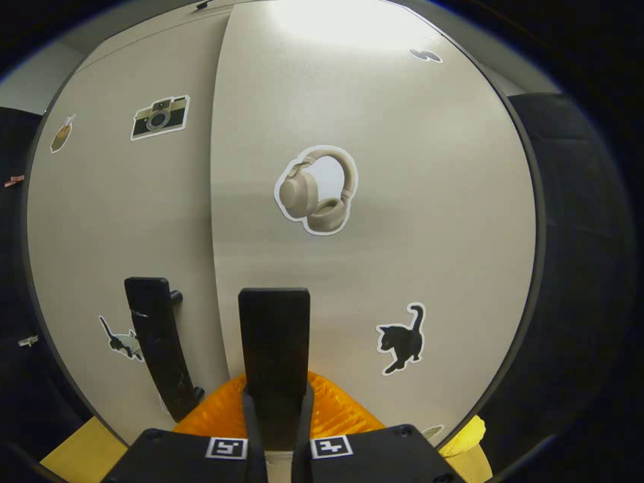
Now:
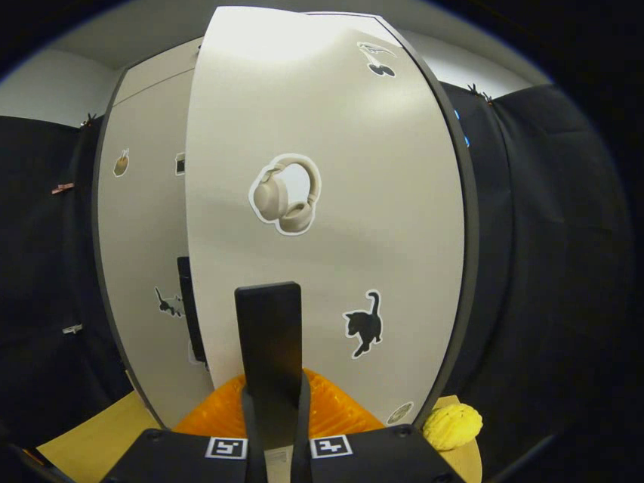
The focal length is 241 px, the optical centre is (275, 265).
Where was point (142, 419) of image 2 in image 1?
[115, 441]
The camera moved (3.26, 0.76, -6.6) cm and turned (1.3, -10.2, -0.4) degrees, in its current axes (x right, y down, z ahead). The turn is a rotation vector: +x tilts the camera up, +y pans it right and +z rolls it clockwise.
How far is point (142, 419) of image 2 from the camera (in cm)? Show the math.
Same point in image 1: (115, 441)
Lens distortion: too large to triangulate
Estimated depth ≈ 37.0 cm
